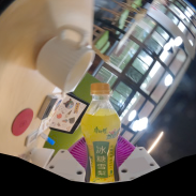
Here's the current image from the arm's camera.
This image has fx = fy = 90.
Is it the white cup at 64,60 or the printed card at 61,114 that's farther from the camera? Use a full sentence. Of the white cup at 64,60 and the printed card at 61,114, the one with the larger depth is the printed card.
Looking at this photo, what's the depth of pixel 134,122? Use a full sentence. Pixel 134,122 lies at roughly 304 centimetres from the camera.
Compared with pixel 163,86, is pixel 38,131 closer to the camera? Reply YES or NO. YES
Need depth of pixel 132,63 from the camera. Use a full sentence. Measured from the camera, pixel 132,63 is 274 centimetres away.
Please compare pixel 39,33 and pixel 163,62 and say which is nearer to the camera. Use a full sentence. Between pixel 39,33 and pixel 163,62, the one that comes first in depth is pixel 39,33.
Checking: how far is pixel 132,76 from my camera right now? Use a full sentence. The depth of pixel 132,76 is 282 centimetres.
Distance from the white cup at 64,60 to the printed card at 61,114? Use a full sentence. The estimated distance from the white cup at 64,60 to the printed card at 61,114 is 44 centimetres.
